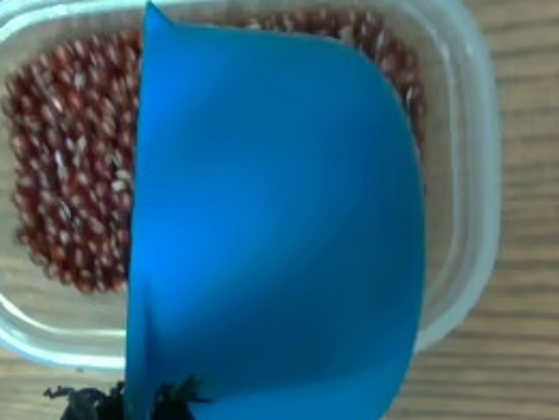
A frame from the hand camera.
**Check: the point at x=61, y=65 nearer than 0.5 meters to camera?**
yes

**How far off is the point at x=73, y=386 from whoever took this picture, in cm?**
It's about 28 centimeters away.

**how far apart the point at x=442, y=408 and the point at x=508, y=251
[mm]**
roughly 64 millimeters

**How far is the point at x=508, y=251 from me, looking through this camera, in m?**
I'd estimate 0.27 meters.

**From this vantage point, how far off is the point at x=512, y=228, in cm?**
Looks like 27 centimeters.

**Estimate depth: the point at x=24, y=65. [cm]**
Roughly 22 centimeters from the viewpoint.

